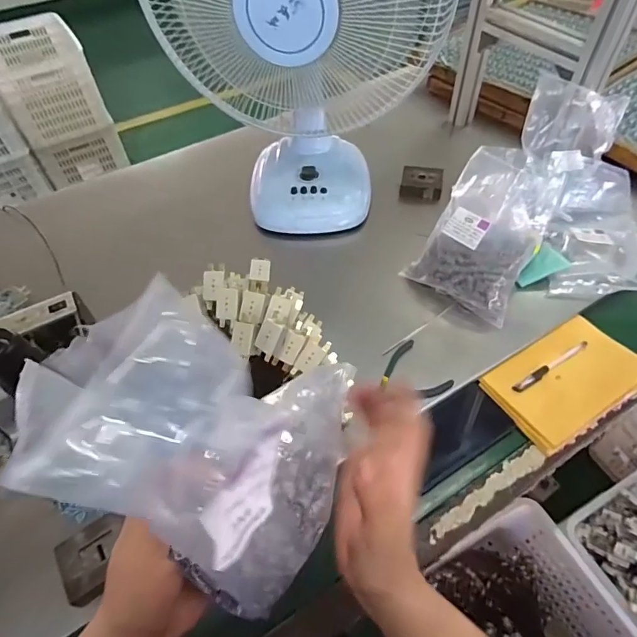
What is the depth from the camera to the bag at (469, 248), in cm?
68.3
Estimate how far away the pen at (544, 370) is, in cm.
62.6
